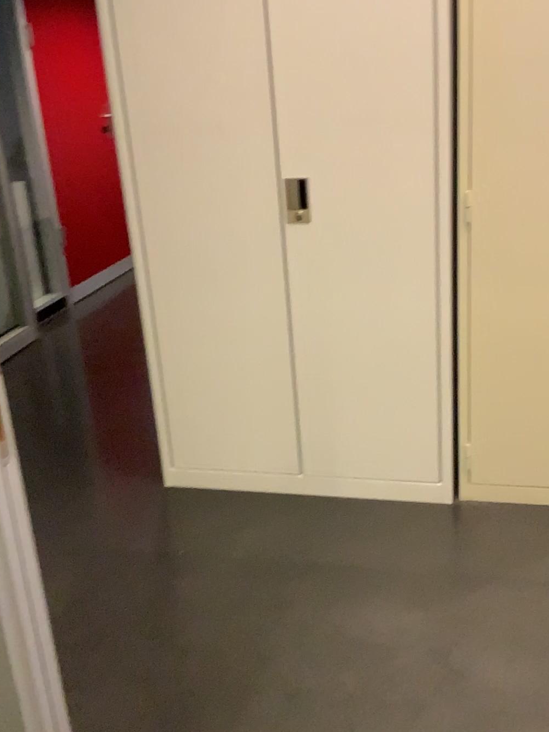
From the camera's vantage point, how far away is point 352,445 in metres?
2.82

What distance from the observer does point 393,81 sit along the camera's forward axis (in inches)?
94.7

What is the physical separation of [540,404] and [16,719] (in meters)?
1.84

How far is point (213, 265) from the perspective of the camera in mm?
2743

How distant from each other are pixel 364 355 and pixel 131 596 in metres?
0.99

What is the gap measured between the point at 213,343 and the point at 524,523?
113 centimetres

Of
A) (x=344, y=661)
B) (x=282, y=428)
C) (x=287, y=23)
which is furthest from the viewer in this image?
(x=282, y=428)

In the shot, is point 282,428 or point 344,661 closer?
point 344,661

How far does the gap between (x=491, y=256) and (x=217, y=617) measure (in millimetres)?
1270

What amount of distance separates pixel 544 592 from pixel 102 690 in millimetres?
1159

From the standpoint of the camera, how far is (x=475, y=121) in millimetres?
2395

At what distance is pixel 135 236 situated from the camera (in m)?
2.71

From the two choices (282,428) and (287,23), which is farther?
(282,428)

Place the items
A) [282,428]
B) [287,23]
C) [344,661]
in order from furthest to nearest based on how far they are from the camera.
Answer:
1. [282,428]
2. [287,23]
3. [344,661]

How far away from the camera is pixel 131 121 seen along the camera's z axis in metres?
2.64

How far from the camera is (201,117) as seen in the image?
2.57 metres

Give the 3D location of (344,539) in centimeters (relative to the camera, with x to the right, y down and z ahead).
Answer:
(21, 53, 266)

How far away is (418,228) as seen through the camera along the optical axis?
2.53 metres

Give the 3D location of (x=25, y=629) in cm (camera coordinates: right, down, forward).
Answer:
(-34, 36, 123)

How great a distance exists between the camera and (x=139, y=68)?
8.43 feet

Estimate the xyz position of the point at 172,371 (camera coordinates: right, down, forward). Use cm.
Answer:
(-33, 2, 287)

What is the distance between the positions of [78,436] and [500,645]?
6.40 ft
